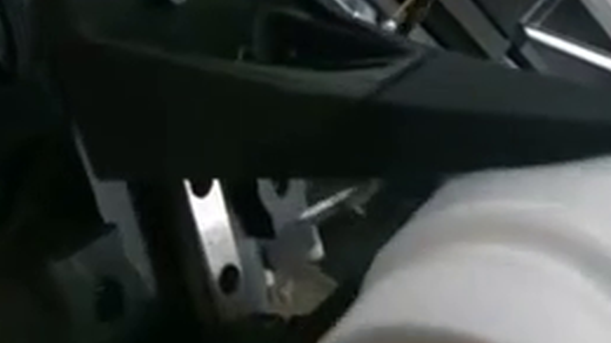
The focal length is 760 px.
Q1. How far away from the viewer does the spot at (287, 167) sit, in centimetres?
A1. 11.2 centimetres

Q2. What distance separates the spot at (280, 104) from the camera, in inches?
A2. 4.2 inches

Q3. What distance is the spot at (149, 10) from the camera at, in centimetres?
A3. 12.1 centimetres

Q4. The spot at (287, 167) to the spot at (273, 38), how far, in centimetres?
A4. 2.2 centimetres

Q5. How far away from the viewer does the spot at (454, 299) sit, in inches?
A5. 2.8 inches

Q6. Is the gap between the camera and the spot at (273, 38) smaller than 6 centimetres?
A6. No

